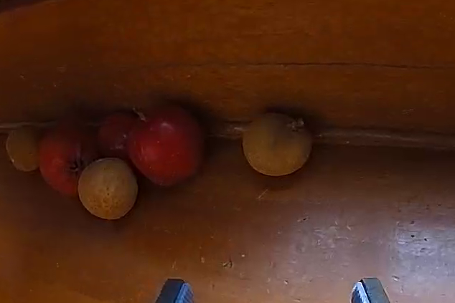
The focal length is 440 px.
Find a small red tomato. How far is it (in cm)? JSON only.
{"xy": [164, 146], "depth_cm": 16.9}
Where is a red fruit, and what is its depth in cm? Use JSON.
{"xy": [116, 127], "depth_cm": 18.8}
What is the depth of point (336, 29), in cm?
13.0
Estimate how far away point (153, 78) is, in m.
0.171
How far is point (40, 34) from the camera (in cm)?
15.7
